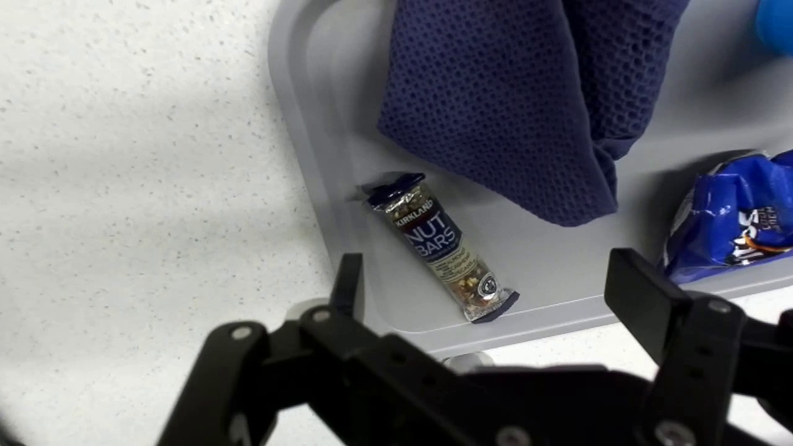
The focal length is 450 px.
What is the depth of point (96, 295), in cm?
34.6
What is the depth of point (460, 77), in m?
0.243
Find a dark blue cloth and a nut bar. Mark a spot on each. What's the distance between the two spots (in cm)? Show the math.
Dark blue cloth: pixel (495, 112), depth ≈ 25.0 cm
Nut bar: pixel (442, 248), depth ≈ 32.6 cm
Difference across the image ≈ 8.4 cm
Depth difference = 32.6 − 25.0 = 7.6 cm
Straight-line distance = √(difference across the image² + depth difference²) = √(8.4² + 7.6²) = 11.3 cm
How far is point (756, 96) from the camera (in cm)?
31.2
